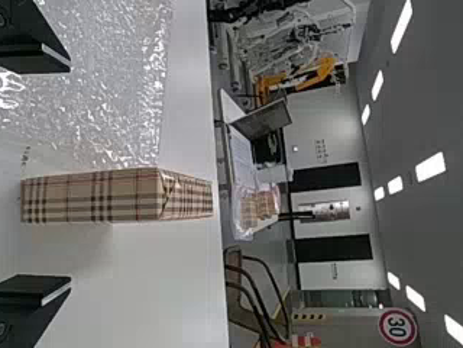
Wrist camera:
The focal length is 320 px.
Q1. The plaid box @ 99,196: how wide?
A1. About 32 mm

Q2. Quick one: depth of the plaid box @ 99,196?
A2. About 193 mm

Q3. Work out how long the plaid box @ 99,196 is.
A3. About 137 mm

